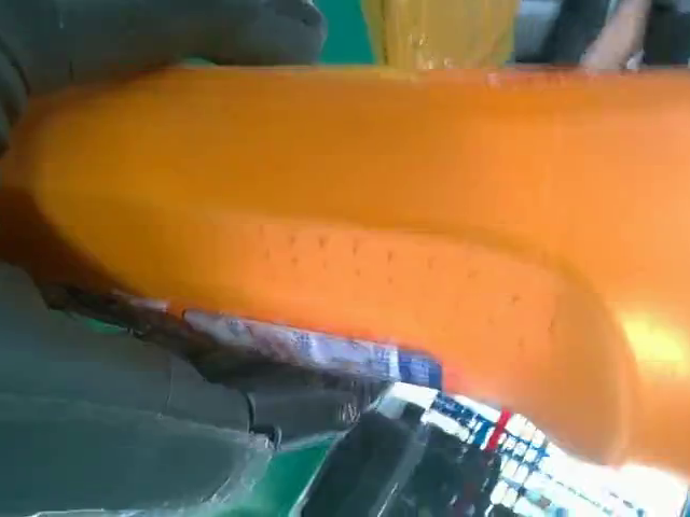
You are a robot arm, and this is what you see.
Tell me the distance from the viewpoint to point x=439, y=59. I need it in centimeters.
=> roughly 57.0cm
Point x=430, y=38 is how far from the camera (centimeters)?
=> roughly 53.1cm
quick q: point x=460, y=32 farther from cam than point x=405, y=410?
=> no
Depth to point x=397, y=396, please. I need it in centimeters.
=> roughly 108.1cm
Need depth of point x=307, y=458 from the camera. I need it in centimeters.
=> roughly 74.5cm
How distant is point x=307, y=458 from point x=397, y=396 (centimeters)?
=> roughly 38.1cm
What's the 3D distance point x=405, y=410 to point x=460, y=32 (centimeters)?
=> roughly 85.0cm
